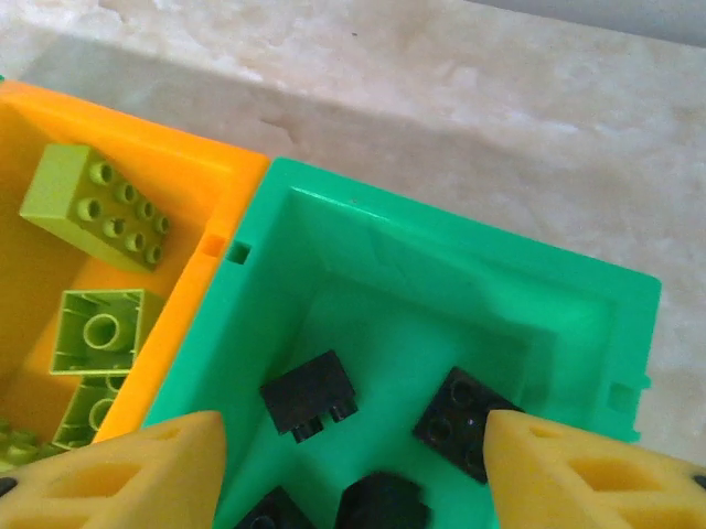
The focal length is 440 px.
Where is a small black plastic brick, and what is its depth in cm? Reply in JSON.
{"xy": [452, 424], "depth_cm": 16.2}
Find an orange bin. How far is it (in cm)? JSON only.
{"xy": [202, 181], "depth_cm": 15.8}
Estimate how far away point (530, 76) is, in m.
0.23
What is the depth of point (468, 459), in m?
0.16
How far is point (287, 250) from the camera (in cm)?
15.1
